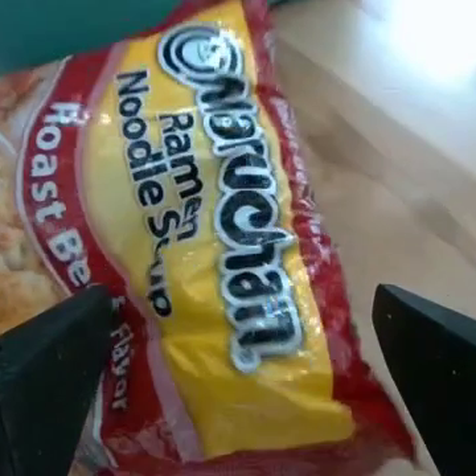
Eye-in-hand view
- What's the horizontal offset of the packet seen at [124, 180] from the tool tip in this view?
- left 32 millimetres
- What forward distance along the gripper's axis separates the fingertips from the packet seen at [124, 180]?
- approximately 7 millimetres
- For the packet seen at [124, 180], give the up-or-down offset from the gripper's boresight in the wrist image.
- up 32 millimetres
